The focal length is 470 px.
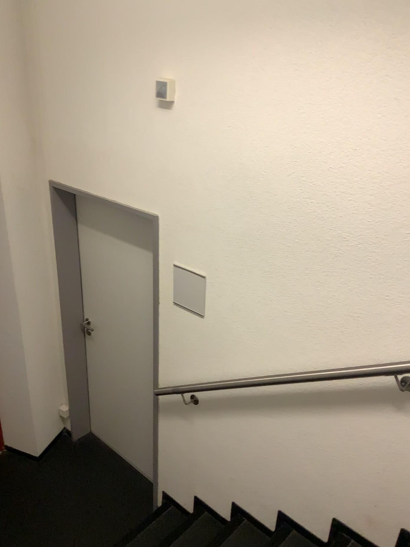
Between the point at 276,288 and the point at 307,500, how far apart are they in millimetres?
1011

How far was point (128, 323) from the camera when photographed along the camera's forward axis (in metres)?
2.98

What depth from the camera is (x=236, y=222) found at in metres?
1.98

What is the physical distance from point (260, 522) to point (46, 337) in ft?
6.04

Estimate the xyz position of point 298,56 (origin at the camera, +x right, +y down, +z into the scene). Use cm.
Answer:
(32, -74, 159)

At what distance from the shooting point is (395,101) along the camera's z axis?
142 cm

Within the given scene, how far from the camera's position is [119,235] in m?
2.80

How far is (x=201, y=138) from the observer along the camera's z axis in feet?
6.51

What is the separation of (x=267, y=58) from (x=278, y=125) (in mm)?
234

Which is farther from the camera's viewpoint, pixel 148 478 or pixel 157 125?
pixel 148 478

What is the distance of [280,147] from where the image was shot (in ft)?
5.71

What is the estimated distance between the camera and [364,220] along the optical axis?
1594 millimetres

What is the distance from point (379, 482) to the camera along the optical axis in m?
1.86

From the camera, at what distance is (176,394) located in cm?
257

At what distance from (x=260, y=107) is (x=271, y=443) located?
1499 millimetres

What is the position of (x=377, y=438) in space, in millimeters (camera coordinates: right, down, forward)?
(665, 636, 1807)

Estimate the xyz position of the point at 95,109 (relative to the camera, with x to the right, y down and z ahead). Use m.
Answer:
(-0.56, -0.84, 2.40)

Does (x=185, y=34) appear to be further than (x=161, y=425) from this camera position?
No

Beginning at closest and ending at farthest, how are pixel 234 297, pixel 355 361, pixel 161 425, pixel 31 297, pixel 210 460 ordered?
pixel 355 361, pixel 234 297, pixel 210 460, pixel 161 425, pixel 31 297

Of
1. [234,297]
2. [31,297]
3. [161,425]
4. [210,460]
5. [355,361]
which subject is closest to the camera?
[355,361]

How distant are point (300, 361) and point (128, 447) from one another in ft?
6.33

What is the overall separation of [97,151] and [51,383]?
1806mm

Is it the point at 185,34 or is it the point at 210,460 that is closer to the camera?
the point at 185,34
